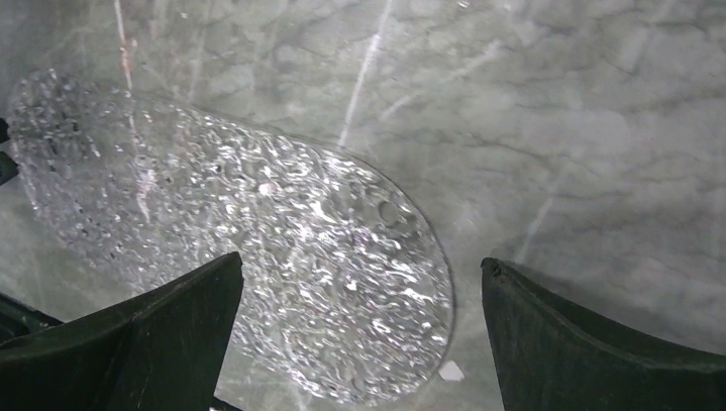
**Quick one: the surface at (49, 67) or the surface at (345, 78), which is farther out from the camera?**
That would be the surface at (49, 67).

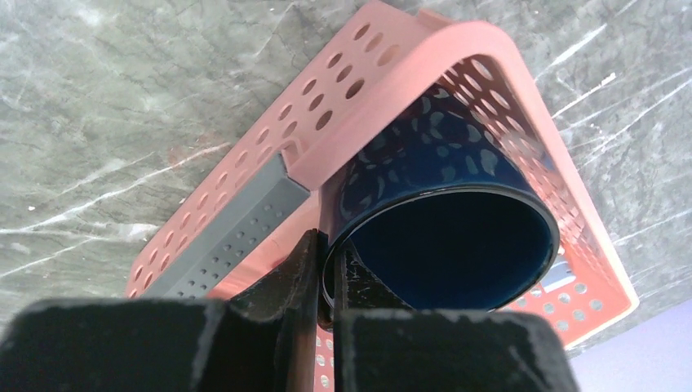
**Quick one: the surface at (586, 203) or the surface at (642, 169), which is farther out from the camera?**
That would be the surface at (642, 169).

